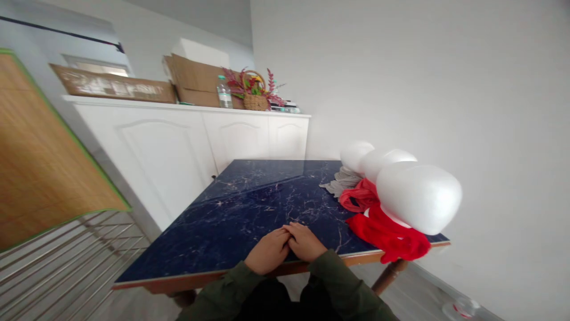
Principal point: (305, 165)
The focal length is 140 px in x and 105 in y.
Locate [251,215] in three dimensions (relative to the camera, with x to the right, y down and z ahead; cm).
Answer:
(-18.1, 22.1, 46.6)

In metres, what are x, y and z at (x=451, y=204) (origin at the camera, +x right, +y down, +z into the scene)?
(0.306, 0.111, 0.295)

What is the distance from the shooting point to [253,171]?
2.651ft

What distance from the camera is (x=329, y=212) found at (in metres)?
0.506

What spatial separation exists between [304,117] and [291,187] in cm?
86.6

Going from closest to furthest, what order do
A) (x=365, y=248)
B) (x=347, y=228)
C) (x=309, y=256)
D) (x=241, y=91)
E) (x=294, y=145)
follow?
1. (x=309, y=256)
2. (x=365, y=248)
3. (x=347, y=228)
4. (x=241, y=91)
5. (x=294, y=145)

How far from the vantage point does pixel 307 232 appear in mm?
367

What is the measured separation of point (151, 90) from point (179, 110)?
0.404ft

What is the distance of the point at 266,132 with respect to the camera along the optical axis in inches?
41.47

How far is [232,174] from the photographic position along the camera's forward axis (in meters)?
0.765

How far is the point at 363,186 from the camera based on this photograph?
0.595 metres

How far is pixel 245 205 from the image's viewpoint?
512 millimetres

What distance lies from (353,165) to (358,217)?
0.308 m

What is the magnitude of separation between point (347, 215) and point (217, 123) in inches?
36.20

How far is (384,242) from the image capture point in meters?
0.372

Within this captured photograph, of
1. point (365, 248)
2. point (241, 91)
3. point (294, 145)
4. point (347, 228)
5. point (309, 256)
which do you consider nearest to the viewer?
point (309, 256)

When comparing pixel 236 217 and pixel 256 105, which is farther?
pixel 256 105

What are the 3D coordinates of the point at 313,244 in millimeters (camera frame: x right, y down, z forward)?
(17, 245, 327)

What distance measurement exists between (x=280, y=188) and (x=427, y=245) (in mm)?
532

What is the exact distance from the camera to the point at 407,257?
37.8cm

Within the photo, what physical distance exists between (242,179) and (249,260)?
478mm

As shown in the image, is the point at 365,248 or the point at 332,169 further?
the point at 332,169

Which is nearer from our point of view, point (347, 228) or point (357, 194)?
point (347, 228)
